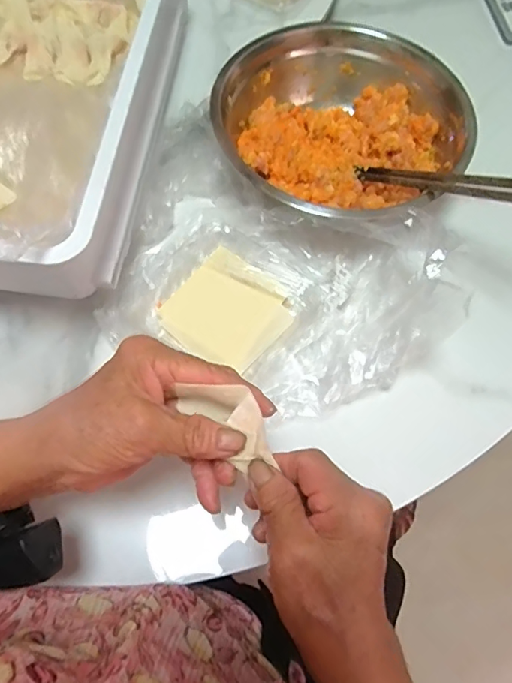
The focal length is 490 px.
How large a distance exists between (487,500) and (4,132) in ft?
3.63

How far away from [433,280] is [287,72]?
0.975 ft

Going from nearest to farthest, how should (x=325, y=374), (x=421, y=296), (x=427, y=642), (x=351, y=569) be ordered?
(x=351, y=569), (x=421, y=296), (x=325, y=374), (x=427, y=642)

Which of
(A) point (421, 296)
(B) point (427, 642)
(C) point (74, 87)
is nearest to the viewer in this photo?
(A) point (421, 296)

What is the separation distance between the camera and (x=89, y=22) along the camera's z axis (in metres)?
0.50

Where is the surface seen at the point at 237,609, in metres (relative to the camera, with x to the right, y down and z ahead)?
(-0.015, 0.216, 0.398)

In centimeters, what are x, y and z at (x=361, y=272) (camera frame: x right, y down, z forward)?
(9.7, -6.3, 45.3)

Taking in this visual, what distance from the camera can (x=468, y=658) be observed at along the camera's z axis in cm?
88.5

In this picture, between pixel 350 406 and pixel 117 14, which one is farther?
pixel 117 14

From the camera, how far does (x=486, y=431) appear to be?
1.303 ft

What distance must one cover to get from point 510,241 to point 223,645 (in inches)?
16.59

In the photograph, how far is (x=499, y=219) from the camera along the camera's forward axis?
1.563 ft

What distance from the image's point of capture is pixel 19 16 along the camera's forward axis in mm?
489

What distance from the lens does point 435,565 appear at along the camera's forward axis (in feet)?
3.30

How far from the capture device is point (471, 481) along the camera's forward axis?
1093 millimetres

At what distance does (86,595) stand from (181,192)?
34.7 centimetres

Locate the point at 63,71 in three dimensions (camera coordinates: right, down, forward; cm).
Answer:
(-18.2, -25.5, 46.6)

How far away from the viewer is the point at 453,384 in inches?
16.20

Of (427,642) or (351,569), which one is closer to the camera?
(351,569)

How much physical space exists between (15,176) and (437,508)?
3.386 feet

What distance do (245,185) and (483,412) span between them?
0.955 feet

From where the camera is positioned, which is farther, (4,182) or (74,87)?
(74,87)

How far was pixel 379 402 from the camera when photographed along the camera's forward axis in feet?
1.34
